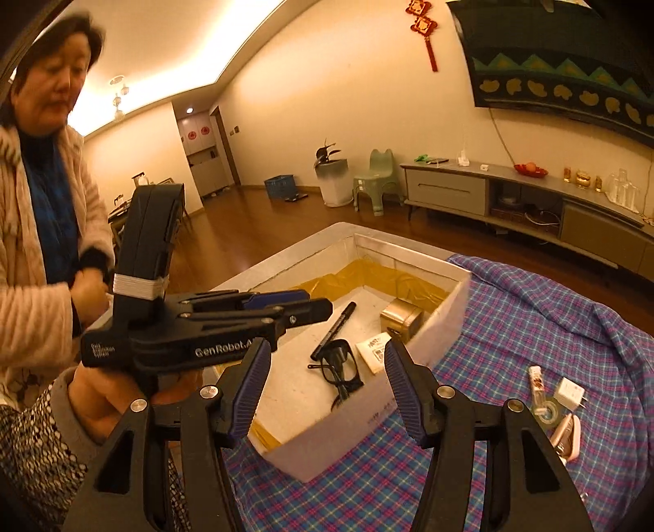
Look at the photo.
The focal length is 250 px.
Prompt: Find which of the spot at pixel (507,226) and the black pen seen at (333,330) lies farther from the camera.
Response: the spot at pixel (507,226)

Prompt: Estimate the true distance between the paper packet seen at (374,351) and the plaid cloth seen at (531,319). Measure in inches.
Response: approximately 11.1 inches

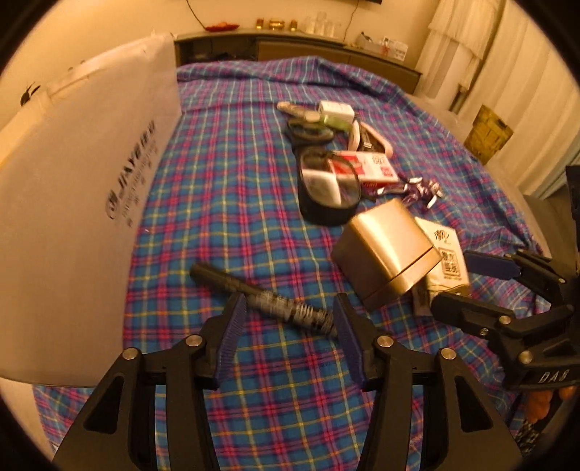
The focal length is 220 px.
Prompt: Find which of the spot at pixel (422,121) and the black marker seen at (261,299) lies farther from the camera.
Response: the spot at pixel (422,121)

Prompt: Estimate the true distance between the gold metal tin seen at (386,251) and the black marker seen at (261,299). Measure in inches.
Response: approximately 2.9 inches

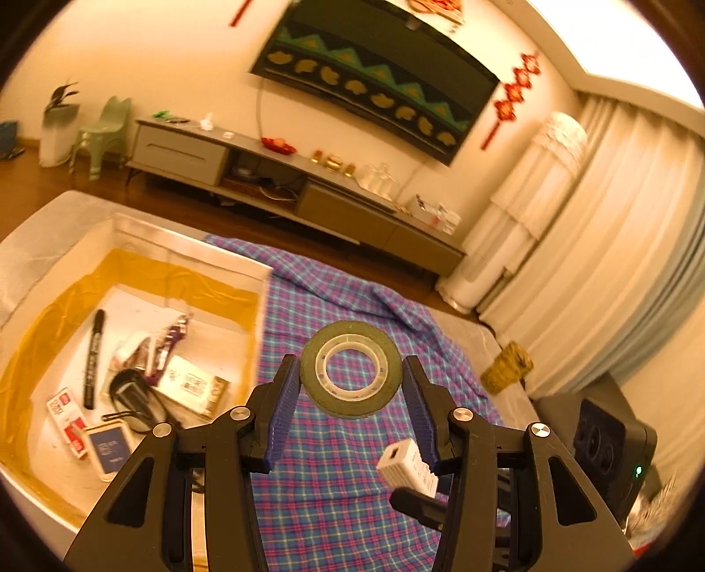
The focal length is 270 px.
Prompt: Find which of the charger seen at (408,467) and the spot at pixel (540,394) lies farther from the camera.
Response: the spot at pixel (540,394)

Prompt: Estimate the true distance between the plaid cloth seen at (335,467) and the TV cabinet seen at (291,189). Measure in inches.
Response: approximately 63.3 inches

